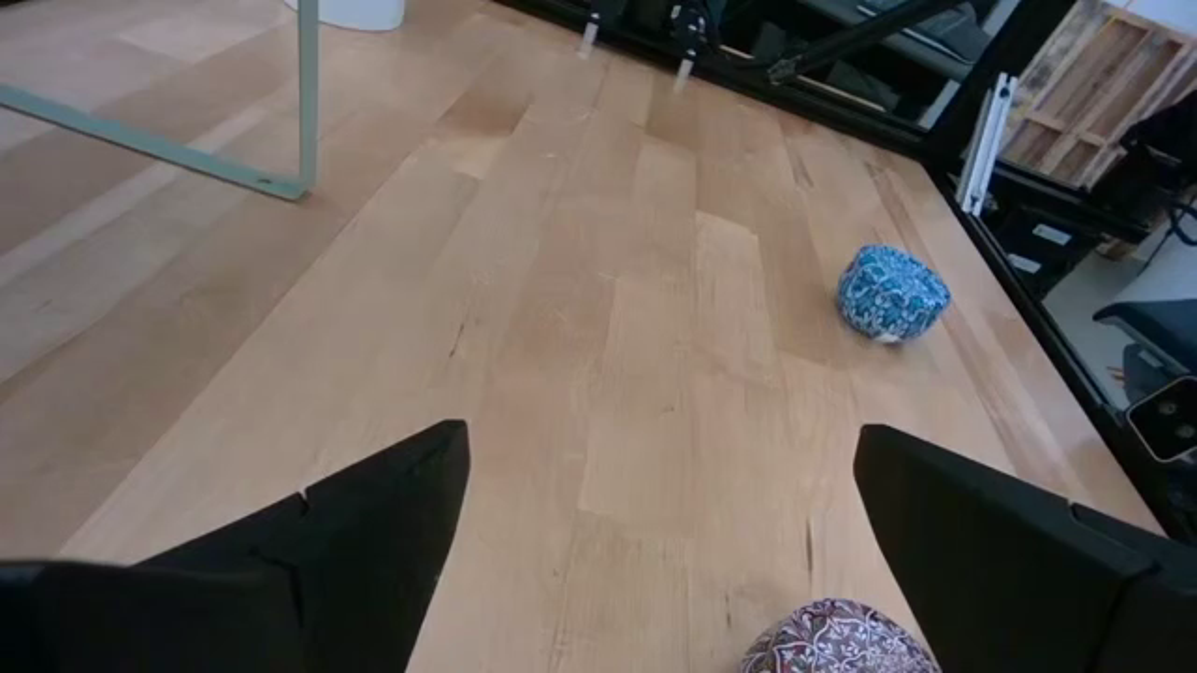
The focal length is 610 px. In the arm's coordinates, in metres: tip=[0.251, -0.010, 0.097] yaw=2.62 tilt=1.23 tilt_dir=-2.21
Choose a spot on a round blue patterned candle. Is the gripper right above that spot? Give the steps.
Round blue patterned candle: at (894, 296)
Going straight down, the gripper lands: below the picture
Error right in the picture ≈ 0.197 m
Error up in the picture ≈ 0.226 m
Picture right, in the arm's axes = (cos(yaw), sin(yaw)) = (cos(2.62), sin(2.62)) = (-0.867, 0.498)
Picture up, in the arm's axes = (-sin(yaw), cos(yaw)) = (-0.498, -0.867)
Move = error right × picture right + error up × picture up = 0.197 × (-0.867, 0.498) + 0.226 × (-0.498, -0.867) = (-0.283, -0.098) m
New position = tip + move = (0.251, -0.010) + (-0.283, -0.098) = (-0.032, -0.108) m
Length of the move = √((-0.283)² + (-0.098)²) = 0.299 m
Lined up (within 0.02 m)? 0.299 ≥ 0.02, so no
